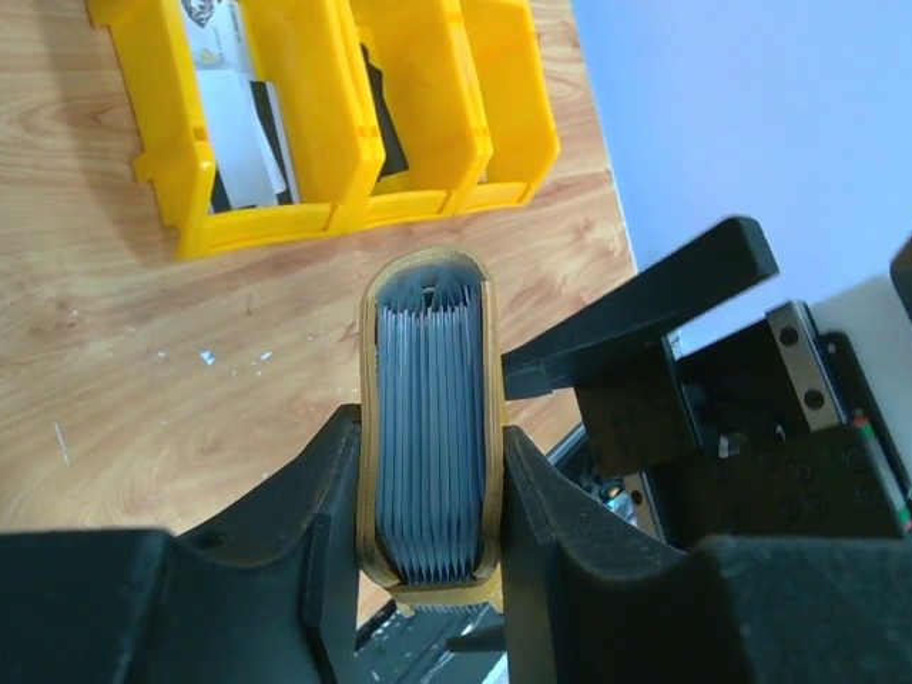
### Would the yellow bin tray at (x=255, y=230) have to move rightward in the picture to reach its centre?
yes

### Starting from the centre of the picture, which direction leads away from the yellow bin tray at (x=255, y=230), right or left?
right

